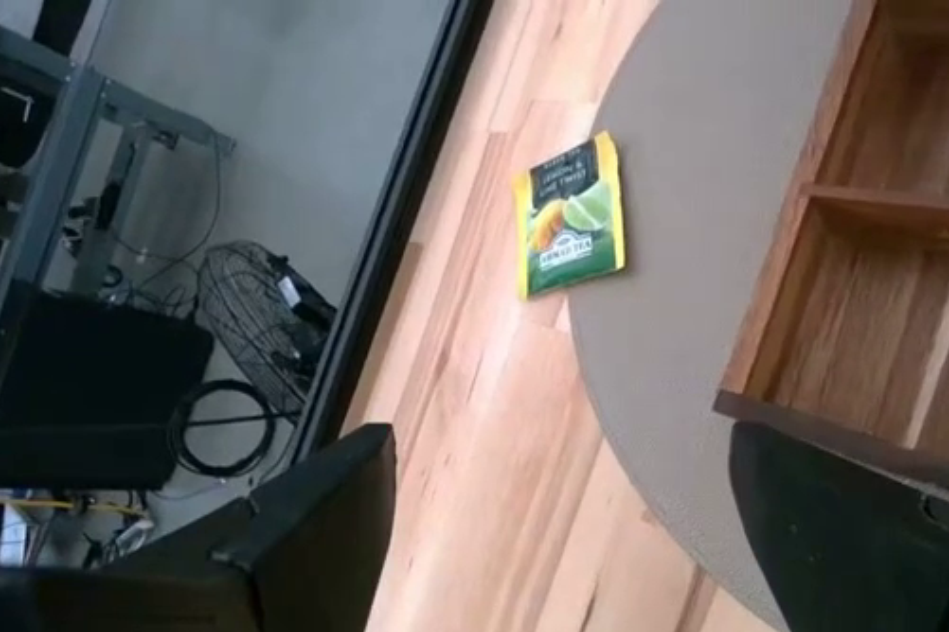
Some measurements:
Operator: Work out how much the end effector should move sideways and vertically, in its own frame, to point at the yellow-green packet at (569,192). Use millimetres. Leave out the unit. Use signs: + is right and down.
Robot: 19, -22
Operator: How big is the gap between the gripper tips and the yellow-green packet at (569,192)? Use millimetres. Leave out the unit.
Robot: 234
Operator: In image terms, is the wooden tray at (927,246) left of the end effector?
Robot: No.
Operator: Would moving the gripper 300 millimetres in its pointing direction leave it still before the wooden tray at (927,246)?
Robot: No.
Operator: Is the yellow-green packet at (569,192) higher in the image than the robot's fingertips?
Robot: Yes.
